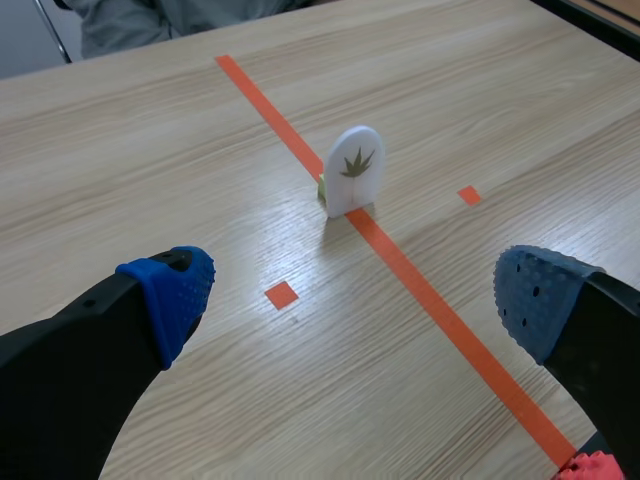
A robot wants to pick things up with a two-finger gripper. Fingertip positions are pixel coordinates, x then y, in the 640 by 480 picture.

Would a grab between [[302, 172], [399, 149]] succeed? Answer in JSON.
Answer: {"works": true}

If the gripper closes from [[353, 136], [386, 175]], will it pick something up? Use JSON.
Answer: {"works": true}

